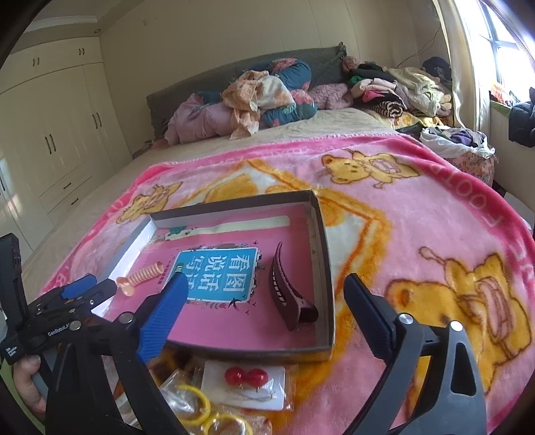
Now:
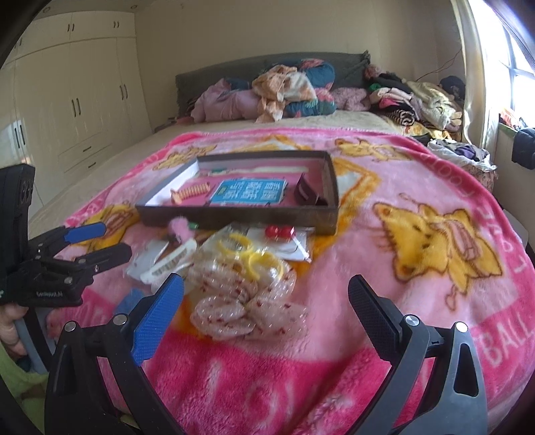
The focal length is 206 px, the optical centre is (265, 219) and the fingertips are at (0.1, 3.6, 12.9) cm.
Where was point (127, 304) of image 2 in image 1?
out of view
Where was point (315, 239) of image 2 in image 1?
[298, 372]
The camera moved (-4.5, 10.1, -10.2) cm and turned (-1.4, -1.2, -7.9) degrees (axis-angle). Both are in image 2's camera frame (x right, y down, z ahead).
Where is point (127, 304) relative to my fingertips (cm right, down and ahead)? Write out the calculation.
Match in image 1: out of view, so can't triangulate
Depth by eye ~ 15.7 cm
Right of the camera ~ -13.6 cm
Down from the camera ~ 8.4 cm
From the fingertips = (right, down, depth) - fingertips = (-13.6, 8.4, 15.7) - (0.1, 3.6, 12.9) = (-13.7, 4.8, 2.8) cm
Would the fingertips close on that exact spot? no
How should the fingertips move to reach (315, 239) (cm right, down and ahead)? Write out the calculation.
Match in image 1: (298, 372)
Lens distortion: too large to triangulate
Depth by eye ~ 23.6 cm
Right of the camera = (x - centre x) * depth / focal length = (315 - 265) * 23.6 / 206 = 5.7 cm
Down from the camera = (y - centre y) * depth / focal length = (239 - 219) * 23.6 / 206 = 2.3 cm
From the fingertips = (right, down, depth) - fingertips = (5.7, 2.3, 23.6) - (0.1, 3.6, 12.9) = (5.6, -1.3, 10.7) cm
Would the fingertips close on that exact spot? no
